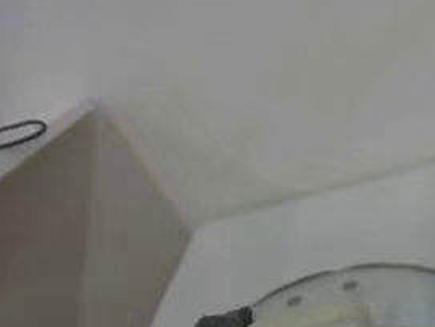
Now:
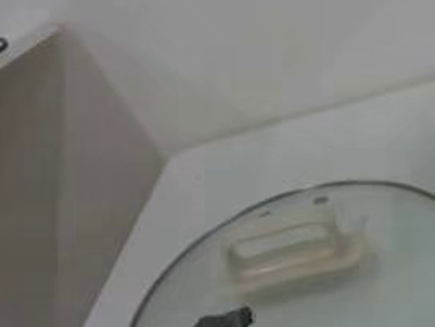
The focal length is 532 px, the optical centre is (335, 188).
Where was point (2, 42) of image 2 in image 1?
[41, 125]
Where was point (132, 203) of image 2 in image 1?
[157, 275]
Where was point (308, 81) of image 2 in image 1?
[334, 157]
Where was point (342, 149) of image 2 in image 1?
[369, 228]
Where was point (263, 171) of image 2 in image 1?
[290, 250]
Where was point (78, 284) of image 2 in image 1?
out of view
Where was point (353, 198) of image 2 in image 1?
[383, 284]
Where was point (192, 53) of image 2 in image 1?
[221, 131]
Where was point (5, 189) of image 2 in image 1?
[32, 259]
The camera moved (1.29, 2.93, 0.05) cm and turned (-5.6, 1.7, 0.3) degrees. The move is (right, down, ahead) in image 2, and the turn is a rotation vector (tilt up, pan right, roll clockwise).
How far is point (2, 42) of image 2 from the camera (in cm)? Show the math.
In image 1: (41, 125)
Lens distortion: too large to triangulate
Depth ≈ 51.0 cm
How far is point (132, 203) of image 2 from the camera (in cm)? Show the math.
In image 1: (157, 275)
Lens distortion: small
Without the rotation = (157, 275) rotated by (5.6, -1.7, -0.3) degrees = (142, 224)
Shift in y = 224 - 203 = 21 px
Pixels from centre = 224 - 188 = 36 px
Depth = (focal length · move down - pixels from centre · move ahead) / shift = (532 · 2.93 - 36 · 0.05) / 21 = (1558.76 - 1.8) / 21 = 1556.96 / 21 = 74.1 cm
